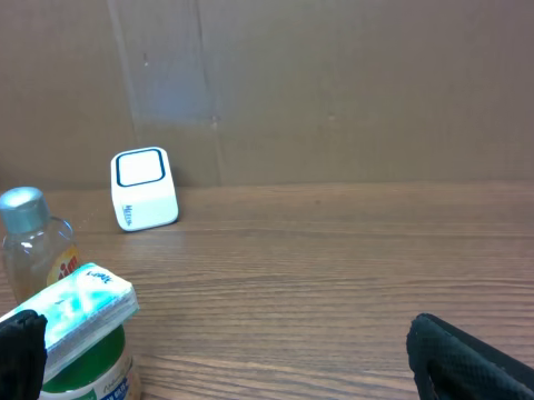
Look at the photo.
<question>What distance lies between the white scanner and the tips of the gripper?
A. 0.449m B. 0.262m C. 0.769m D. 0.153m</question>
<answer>A. 0.449m</answer>
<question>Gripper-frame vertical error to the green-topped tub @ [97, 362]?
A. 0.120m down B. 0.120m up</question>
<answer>A. 0.120m down</answer>
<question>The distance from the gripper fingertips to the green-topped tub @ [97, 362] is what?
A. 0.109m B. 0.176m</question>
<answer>B. 0.176m</answer>
